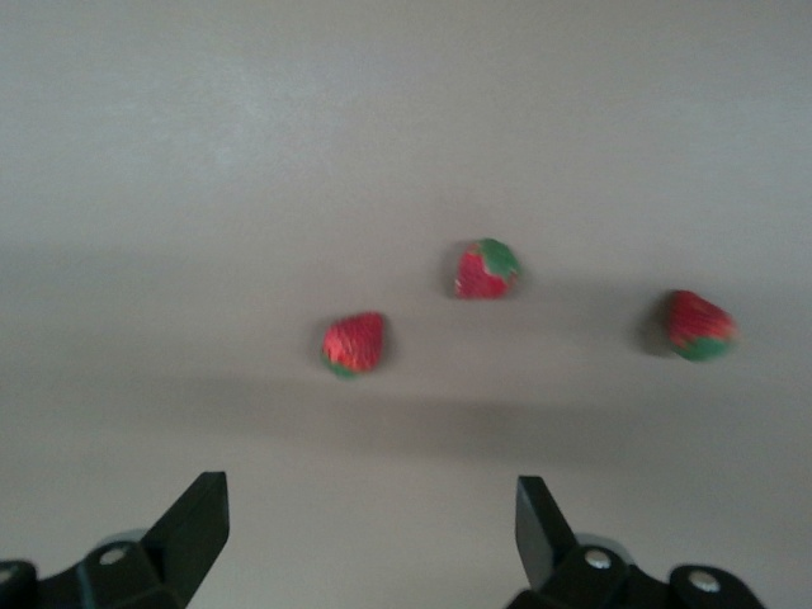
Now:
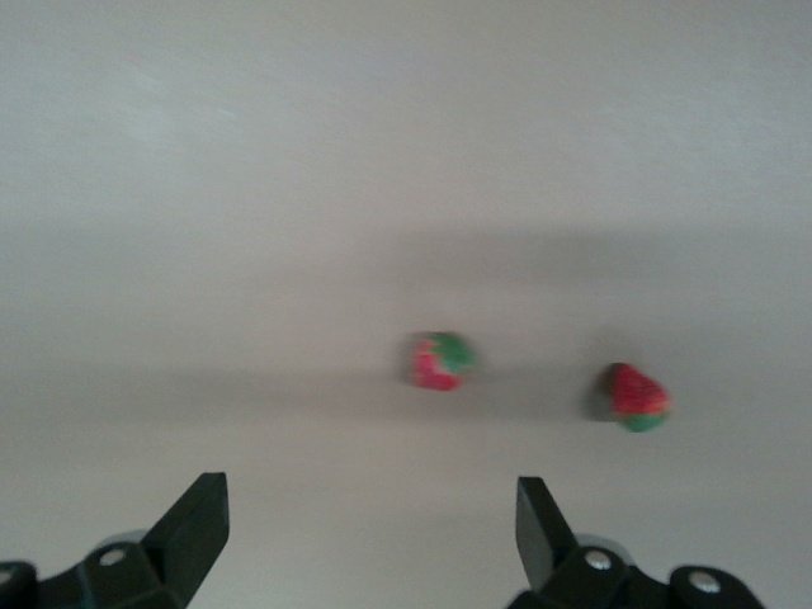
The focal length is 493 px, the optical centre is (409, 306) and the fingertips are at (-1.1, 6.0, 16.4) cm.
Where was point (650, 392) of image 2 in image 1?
[714, 316]
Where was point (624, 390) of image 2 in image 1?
[685, 314]
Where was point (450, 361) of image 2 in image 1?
[499, 261]
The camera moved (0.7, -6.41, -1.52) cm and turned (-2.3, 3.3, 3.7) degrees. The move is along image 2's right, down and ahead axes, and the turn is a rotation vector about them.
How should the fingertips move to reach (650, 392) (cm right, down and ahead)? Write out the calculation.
Same point in image 1: (714, 316)
Lens distortion: small
With the camera's turn undone = (714, 316) rotated by (2.3, -3.3, -3.7) degrees = (676, 278)
Disparity in y = 278 - 392 = -114 px
Pixels from centre = 278 - 306 = -28 px
Depth = (focal length * move down - pixels from centre * move ahead) / disparity = (493 * (-6.41) - (-28) * (-1.52)) / (-114) = (-3160.13 - 42.56) / (-114) = -3202.69 / (-114) = 28.1 cm
Right of the camera ≈ 13.9 cm
Down from the camera ≈ 5.0 cm
From the fingertips = (right, down, depth) - fingertips = (13.9, 5.0, 28.1) - (-1.1, 6.0, 16.4) = (15.0, -1.0, 11.7) cm
Between the fingers? no
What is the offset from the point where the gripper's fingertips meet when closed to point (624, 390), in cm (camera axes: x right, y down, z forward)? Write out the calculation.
Same point in image 1: (685, 314)
Lens distortion: small
With the camera's turn undone = (685, 314) rotated by (2.3, -3.3, -3.7) degrees = (648, 278)
Disparity in y = 278 - 390 = -112 px
Pixels from centre = 278 - 306 = -28 px
Depth = (focal length * move down - pixels from centre * move ahead) / disparity = (493 * (-6.41) - (-28) * (-1.52)) / (-112) = (-3160.13 - 42.56) / (-112) = -3202.69 / (-112) = 28.6 cm
Right of the camera = (x - centre x) * depth / focal length = (624 - 409) * 28.6 / 493 = 12.5 cm
Down from the camera = (y - centre y) * depth / focal length = (390 - 306) * 28.6 / 493 = 4.9 cm
From the fingertips = (right, down, depth) - fingertips = (12.5, 4.9, 28.6) - (-1.1, 6.0, 16.4) = (13.6, -1.1, 12.2) cm
Between the fingers? no
